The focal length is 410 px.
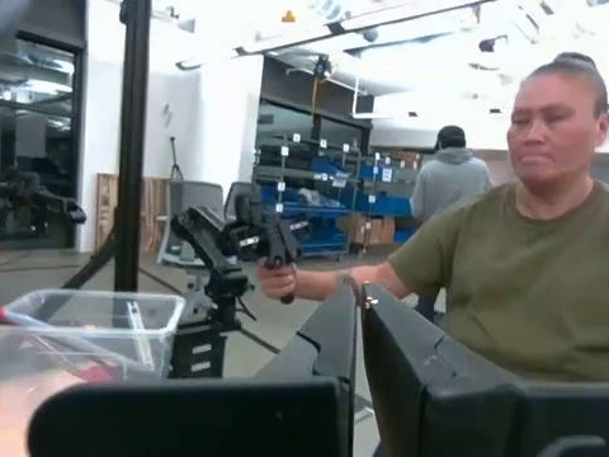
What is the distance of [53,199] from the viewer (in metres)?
1.867

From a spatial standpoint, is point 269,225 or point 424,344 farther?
point 269,225

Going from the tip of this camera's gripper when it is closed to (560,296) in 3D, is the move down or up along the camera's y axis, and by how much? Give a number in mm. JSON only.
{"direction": "down", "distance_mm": 100}

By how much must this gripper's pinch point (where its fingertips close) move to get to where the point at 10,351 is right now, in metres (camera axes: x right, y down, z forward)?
(-0.418, 0.148, 0.469)

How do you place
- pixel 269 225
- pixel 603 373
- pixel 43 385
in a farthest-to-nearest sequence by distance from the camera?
pixel 269 225
pixel 603 373
pixel 43 385

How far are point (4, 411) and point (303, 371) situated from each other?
733 mm

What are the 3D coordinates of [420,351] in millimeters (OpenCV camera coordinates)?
(20, 21, 68)

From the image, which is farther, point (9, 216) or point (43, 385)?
point (9, 216)

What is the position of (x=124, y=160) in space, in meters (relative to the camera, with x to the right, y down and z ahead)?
(-0.338, -0.128, 0.792)

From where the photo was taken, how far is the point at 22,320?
57.7cm

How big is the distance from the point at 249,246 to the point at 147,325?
0.263m

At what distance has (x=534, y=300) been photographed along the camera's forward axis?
721 millimetres

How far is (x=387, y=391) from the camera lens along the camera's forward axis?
3.12 inches

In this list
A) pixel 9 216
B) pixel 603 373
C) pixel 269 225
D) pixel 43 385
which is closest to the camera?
pixel 43 385

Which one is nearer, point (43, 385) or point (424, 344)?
point (424, 344)

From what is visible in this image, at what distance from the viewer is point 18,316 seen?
0.574m

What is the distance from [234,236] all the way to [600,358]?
0.749m

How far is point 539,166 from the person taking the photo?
0.695 m

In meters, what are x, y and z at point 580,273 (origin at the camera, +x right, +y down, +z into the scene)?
(0.482, 0.078, 0.688)

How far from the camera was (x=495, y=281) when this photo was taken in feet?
2.506

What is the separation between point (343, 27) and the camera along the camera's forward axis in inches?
119.46

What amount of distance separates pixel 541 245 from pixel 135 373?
2.351 feet

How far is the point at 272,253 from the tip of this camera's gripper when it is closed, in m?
0.765

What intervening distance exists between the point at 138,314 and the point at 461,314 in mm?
629

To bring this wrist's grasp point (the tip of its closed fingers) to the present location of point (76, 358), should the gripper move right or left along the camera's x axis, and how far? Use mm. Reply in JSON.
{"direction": "left", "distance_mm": 339}

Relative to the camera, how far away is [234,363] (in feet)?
8.988

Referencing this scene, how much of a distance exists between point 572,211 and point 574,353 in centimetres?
25.1
